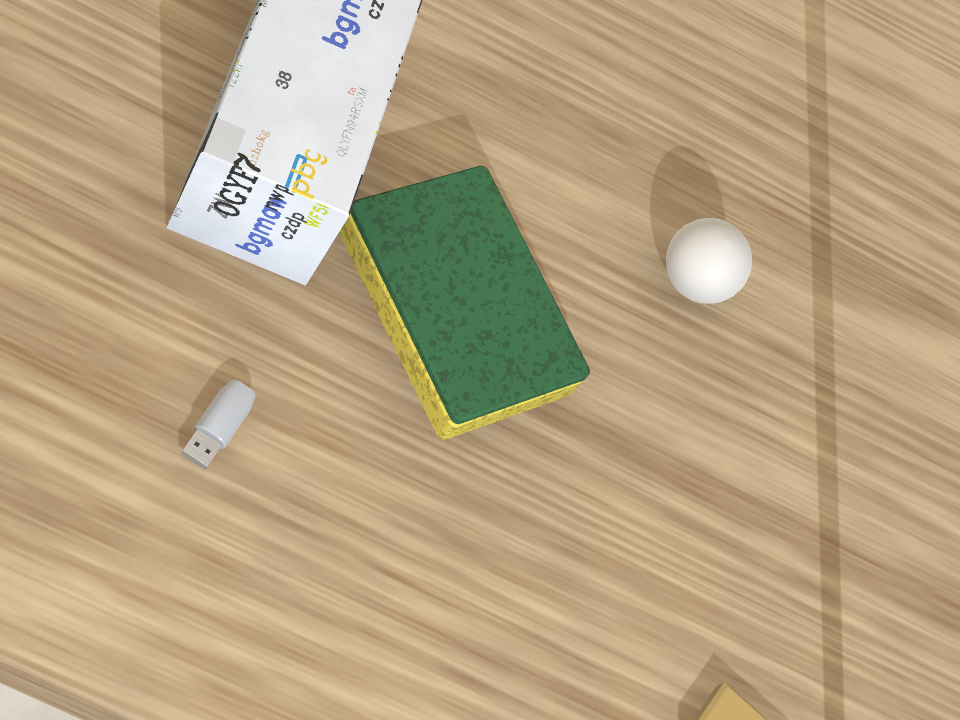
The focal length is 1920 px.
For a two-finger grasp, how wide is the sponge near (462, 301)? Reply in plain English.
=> The width of the sponge near (462, 301) is 7.4 centimeters.
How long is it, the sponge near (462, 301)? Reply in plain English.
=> The span of the sponge near (462, 301) along its longest direction is 11.1 centimeters.
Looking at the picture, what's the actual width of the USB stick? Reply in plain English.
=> The real width of the USB stick is roughly 1.5 centimeters.
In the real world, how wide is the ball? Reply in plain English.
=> The real width of the ball is roughly 3.8 centimeters.
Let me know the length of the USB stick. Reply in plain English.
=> Tip to tip, the USB stick measures about 3.9 centimeters.
